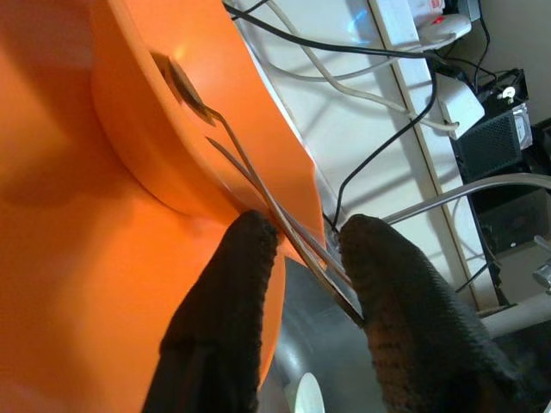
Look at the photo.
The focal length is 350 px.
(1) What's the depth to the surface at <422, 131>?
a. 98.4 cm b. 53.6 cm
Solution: b. 53.6 cm
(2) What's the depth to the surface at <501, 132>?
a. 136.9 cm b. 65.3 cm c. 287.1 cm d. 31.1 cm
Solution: b. 65.3 cm
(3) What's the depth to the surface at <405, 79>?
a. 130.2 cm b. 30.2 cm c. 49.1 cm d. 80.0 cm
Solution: c. 49.1 cm
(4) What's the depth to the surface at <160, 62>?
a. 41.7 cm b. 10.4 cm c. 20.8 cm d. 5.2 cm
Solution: c. 20.8 cm
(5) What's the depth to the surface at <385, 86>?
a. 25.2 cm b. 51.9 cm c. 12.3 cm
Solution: b. 51.9 cm
